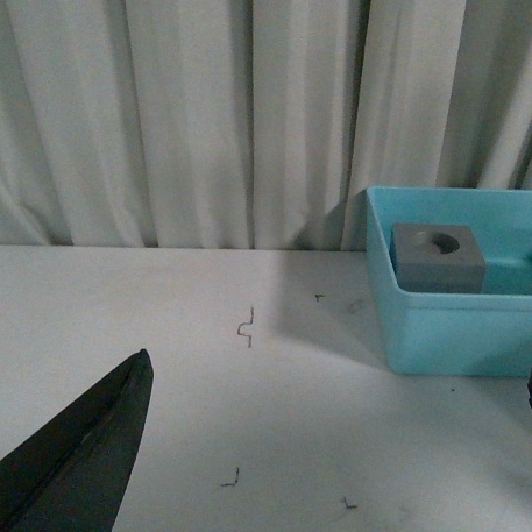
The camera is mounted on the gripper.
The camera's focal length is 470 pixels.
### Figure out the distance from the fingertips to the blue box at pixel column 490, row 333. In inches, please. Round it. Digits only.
14

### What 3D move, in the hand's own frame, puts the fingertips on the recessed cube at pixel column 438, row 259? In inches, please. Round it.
6 to the right, 7 down, 13 forward

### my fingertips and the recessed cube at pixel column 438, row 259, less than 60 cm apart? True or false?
true

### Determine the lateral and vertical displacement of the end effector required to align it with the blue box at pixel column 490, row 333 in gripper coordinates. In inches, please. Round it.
7 to the right, 8 down

